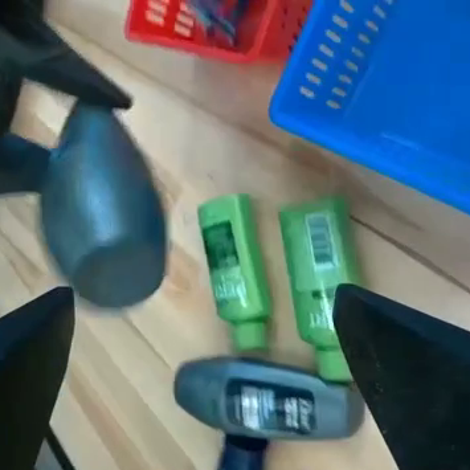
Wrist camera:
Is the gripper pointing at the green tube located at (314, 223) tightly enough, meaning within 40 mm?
no
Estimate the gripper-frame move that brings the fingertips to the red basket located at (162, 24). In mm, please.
Measured from the fingertips in the tool frame, the red basket located at (162, 24) lies 18 mm left, 89 mm up and 235 mm forward.
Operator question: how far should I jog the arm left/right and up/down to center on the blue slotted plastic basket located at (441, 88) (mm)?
Go 122 mm right and 50 mm up.
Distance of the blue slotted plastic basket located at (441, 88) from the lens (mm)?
The camera is 209 mm from the blue slotted plastic basket located at (441, 88).
